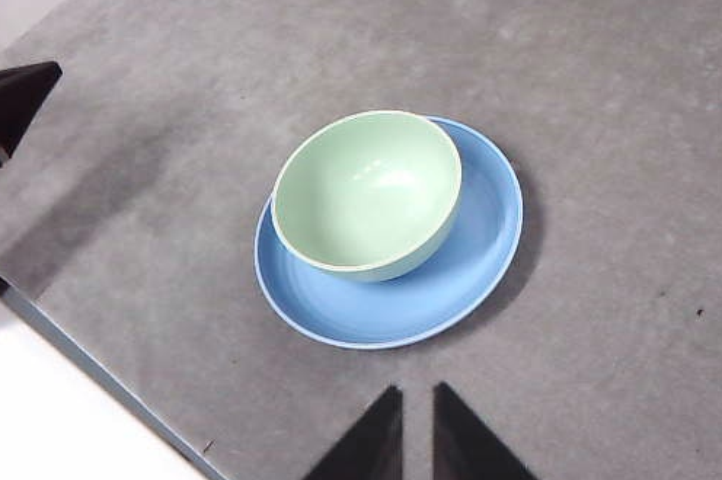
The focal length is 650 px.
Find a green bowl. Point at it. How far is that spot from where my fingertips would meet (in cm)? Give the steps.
Where the fingertips would meet: at (420, 407), depth ≈ 12.3 cm
Green bowl: at (366, 194), depth ≈ 49.6 cm
Forward = object depth - fingertip depth = 49.6 - 12.3 = 37.3 cm
Right of the fingertips ≈ -3.8 cm
Down from the fingertips ≈ -7.2 cm
Total distance = sqrt(forward^2 + right^2 + down^2) = sqrt(37.3^2 + (-3.8)^2 + (-7.2)^2) = 38.2 cm
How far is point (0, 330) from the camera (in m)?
0.52
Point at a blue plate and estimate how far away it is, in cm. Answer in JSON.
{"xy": [342, 313], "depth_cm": 45.6}
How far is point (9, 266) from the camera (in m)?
0.56
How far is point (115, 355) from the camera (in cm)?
49.1
